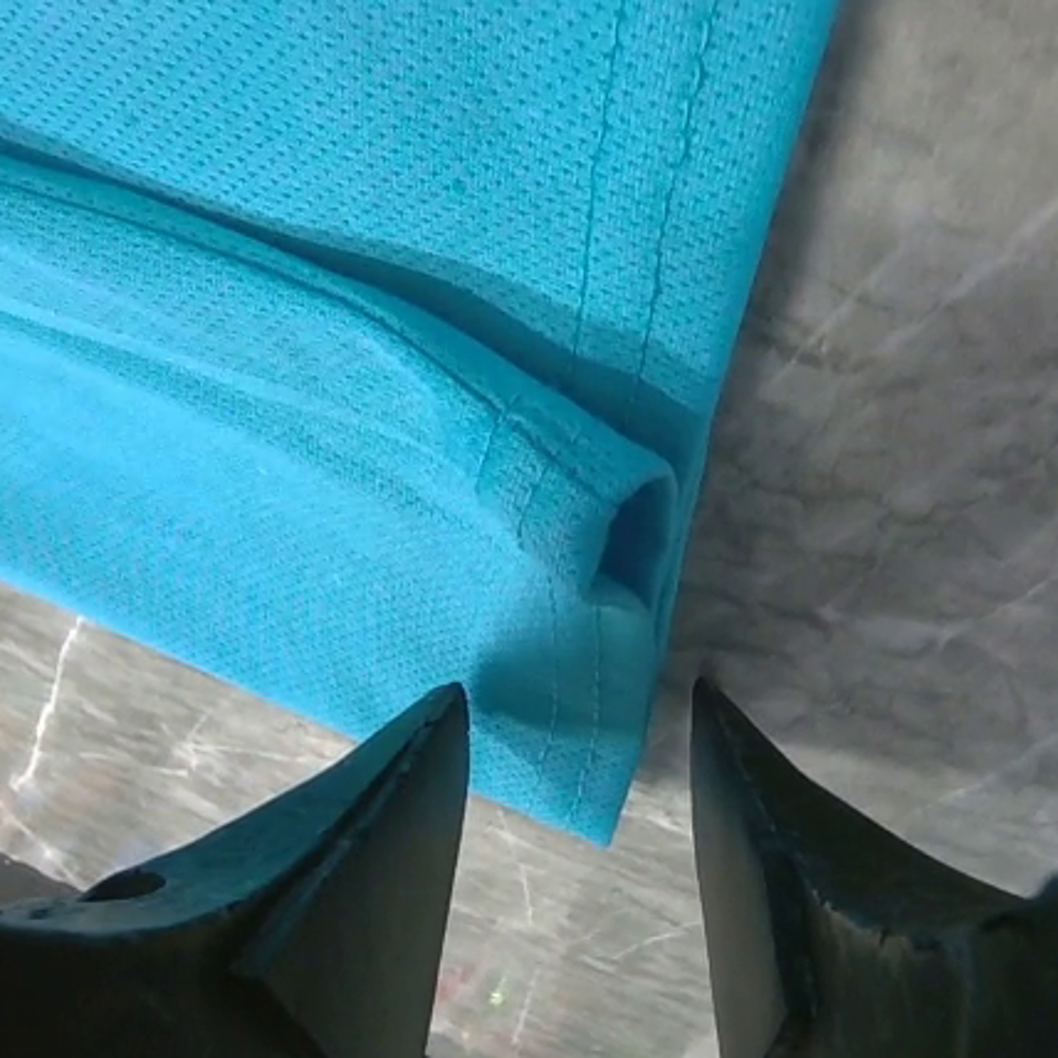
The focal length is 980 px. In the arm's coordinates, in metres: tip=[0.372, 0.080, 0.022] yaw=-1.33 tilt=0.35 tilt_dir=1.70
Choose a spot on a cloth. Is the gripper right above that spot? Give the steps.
Cloth: at (280, 332)
Spot straight below the gripper: (575, 709)
Error right in the image ≈ -0.031 m
Error up in the image ≈ 0.062 m
Image right, in the arm's axes = (cos(yaw), sin(yaw)) = (cos(-1.33), sin(-1.33)) = (0.238, -0.971)
Image up, in the arm's axes = (-sin(yaw), cos(yaw)) = (0.971, 0.238)
Move = error right · image right + error up · image up = -0.031 · (0.238, -0.971) + 0.062 · (0.971, 0.238) = (0.053, 0.045) m
Target = tip + move = (0.372, 0.080) + (0.053, 0.045) = (0.425, 0.125) m
Length of the move = √(0.053² + 0.045²) = 0.070 m
Lined up (within 0.02 m)? 0.070 ≥ 0.02, so no
